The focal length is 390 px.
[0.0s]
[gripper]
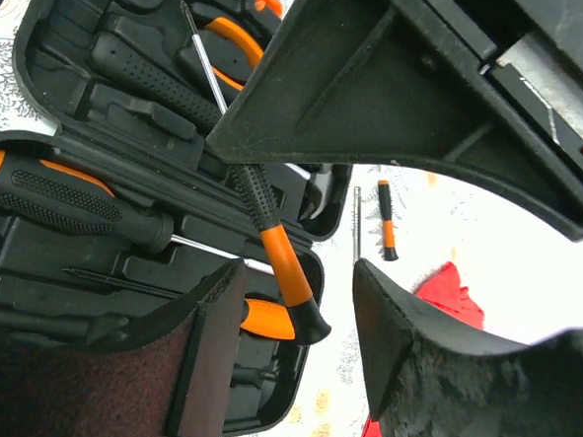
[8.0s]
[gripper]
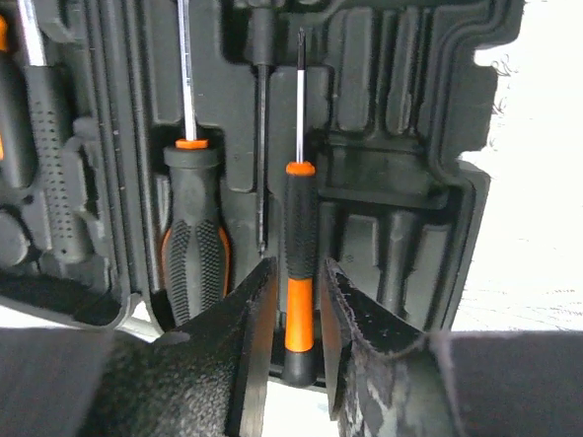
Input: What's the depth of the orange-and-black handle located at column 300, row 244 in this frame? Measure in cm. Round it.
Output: 15 centimetres
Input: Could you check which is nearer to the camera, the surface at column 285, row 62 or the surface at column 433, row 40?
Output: the surface at column 433, row 40
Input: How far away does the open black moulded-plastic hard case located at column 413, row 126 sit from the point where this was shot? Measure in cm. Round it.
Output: 14 centimetres
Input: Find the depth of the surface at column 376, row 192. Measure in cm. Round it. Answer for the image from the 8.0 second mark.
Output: 16 centimetres
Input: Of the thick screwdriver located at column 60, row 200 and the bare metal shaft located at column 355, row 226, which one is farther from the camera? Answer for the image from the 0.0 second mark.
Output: the bare metal shaft
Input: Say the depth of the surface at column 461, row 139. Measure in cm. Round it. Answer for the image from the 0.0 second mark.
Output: 11 centimetres
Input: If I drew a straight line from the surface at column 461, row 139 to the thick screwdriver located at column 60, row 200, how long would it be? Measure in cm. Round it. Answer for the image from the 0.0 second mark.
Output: 18 centimetres
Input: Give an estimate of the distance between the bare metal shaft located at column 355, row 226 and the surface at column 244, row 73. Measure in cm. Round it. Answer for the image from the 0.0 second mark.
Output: 20 centimetres
